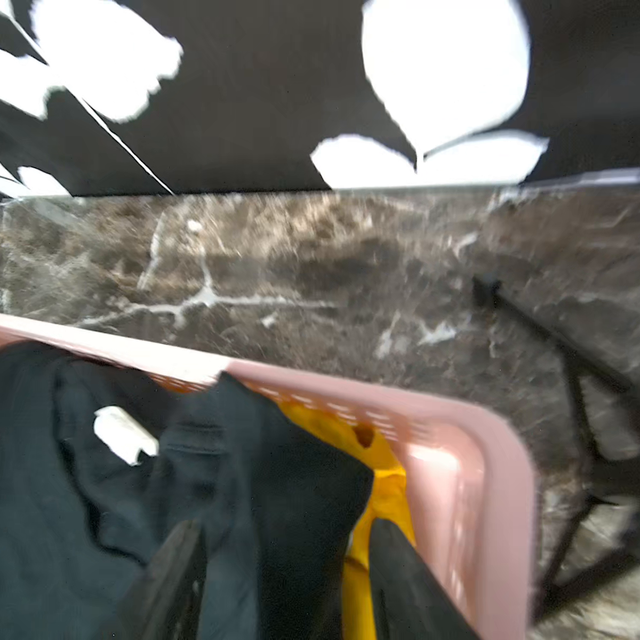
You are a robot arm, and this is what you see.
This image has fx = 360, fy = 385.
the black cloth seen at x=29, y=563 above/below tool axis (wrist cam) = Down 0.089 m.
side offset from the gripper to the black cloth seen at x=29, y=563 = Left 0.126 m.
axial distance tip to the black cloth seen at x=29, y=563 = 0.046 m.
